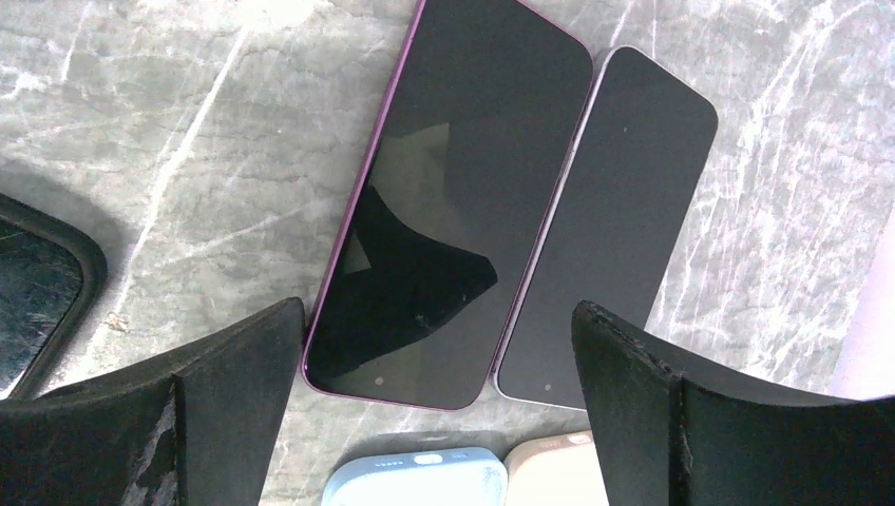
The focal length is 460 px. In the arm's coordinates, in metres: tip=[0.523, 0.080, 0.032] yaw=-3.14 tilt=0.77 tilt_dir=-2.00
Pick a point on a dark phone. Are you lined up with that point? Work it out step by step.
Dark phone: pixel (51, 257)
Spot straight below the gripper: (425, 297)
Offset right in the image ≈ -0.102 m
Offset up in the image ≈ 0.023 m
Image right, in the arm's axes = (cos(yaw), sin(yaw)) = (cos(-3.14), sin(-3.14)) = (-1.000, -0.002)
Image up, in the arm's axes = (-sin(yaw), cos(yaw)) = (0.002, -1.000)
Move = offset right × image right + offset up × image up = -0.102 × (-1.000, -0.002) + 0.023 × (0.002, -1.000) = (0.102, -0.023) m
New position = tip + move = (0.523, 0.080) + (0.102, -0.023) = (0.625, 0.057) m
Length of the move = √(0.102² + (-0.023)²) = 0.105 m
Lined up (within 0.02 m)? 0.105 ≥ 0.02, so no
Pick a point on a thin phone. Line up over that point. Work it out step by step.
Thin phone: pixel (554, 473)
Spot straight below the gripper: (425, 297)
Offset right in the image ≈ 0.066 m
Offset up in the image ≈ -0.097 m
Image right, in the arm's axes = (cos(yaw), sin(yaw)) = (cos(-3.14), sin(-3.14)) = (-1.000, -0.002)
Image up, in the arm's axes = (-sin(yaw), cos(yaw)) = (0.002, -1.000)
Move = offset right × image right + offset up × image up = 0.066 × (-1.000, -0.002) + (-0.097) × (0.002, -1.000) = (-0.066, 0.097) m
New position = tip + move = (0.523, 0.080) + (-0.066, 0.097) = (0.457, 0.177) m
Length of the move = √((-0.066)² + 0.097²) = 0.117 m
Lined up to begin with (within 0.02 m)? 0.117 ≥ 0.02, so no
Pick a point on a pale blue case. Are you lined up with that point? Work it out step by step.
Pale blue case: pixel (449, 477)
Spot straight below the gripper: (425, 297)
Offset right in the image ≈ 0.011 m
Offset up in the image ≈ -0.079 m
Image right, in the arm's axes = (cos(yaw), sin(yaw)) = (cos(-3.14), sin(-3.14)) = (-1.000, -0.002)
Image up, in the arm's axes = (-sin(yaw), cos(yaw)) = (0.002, -1.000)
Move = offset right × image right + offset up × image up = 0.011 × (-1.000, -0.002) + (-0.079) × (0.002, -1.000) = (-0.011, 0.079) m
New position = tip + move = (0.523, 0.080) + (-0.011, 0.079) = (0.512, 0.159) m
Length of the move = √((-0.011)² + 0.079²) = 0.080 m
Lined up (within 0.02 m)? 0.080 ≥ 0.02, so no
